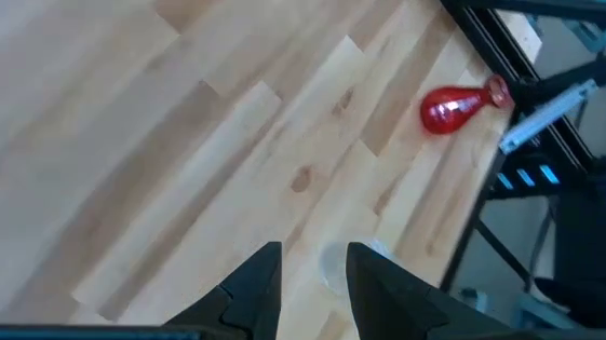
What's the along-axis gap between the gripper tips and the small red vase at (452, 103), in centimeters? 38.2 cm
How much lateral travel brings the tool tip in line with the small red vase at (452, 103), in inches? 8.2 in right
